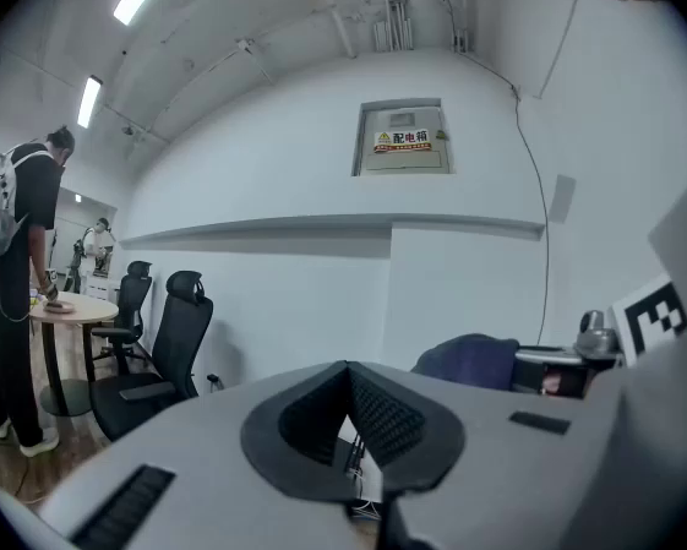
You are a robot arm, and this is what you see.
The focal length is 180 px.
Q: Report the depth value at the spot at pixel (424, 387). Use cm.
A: 7.5 centimeters.
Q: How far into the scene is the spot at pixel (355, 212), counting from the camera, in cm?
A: 76.0 centimeters.
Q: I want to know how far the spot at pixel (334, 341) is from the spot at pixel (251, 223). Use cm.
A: 82.8 centimeters.
